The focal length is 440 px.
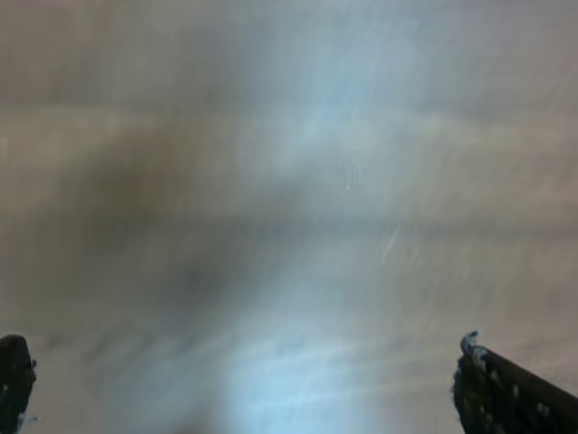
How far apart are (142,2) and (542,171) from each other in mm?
293

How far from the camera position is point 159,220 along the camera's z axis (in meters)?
0.297

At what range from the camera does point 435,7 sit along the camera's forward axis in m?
0.289

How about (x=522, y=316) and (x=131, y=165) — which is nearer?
(x=131, y=165)

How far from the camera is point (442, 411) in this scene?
34.7 centimetres

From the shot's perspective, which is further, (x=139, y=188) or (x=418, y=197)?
(x=418, y=197)

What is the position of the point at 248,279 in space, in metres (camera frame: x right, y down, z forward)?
(-0.029, 0.044, 0.312)

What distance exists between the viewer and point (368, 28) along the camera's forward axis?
0.942 feet

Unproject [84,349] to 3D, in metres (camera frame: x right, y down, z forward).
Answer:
(-0.150, 0.098, 0.310)

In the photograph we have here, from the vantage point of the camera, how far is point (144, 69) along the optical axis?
0.910 feet

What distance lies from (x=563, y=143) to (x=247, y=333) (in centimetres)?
25.7

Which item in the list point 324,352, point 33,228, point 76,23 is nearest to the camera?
point 76,23

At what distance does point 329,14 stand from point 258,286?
0.621 ft

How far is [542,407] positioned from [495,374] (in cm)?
1.3

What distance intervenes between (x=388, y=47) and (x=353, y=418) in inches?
10.62

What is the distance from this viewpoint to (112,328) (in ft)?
1.012

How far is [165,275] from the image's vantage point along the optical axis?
1.001 feet

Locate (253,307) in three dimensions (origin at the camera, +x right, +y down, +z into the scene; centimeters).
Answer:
(-2.6, 6.5, 31.6)

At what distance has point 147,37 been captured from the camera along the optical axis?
10.79 inches

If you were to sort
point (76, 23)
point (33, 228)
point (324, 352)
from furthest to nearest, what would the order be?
point (324, 352) → point (33, 228) → point (76, 23)

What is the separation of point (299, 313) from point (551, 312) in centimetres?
18.6

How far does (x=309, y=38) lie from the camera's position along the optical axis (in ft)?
0.933

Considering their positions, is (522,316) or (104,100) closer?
(104,100)
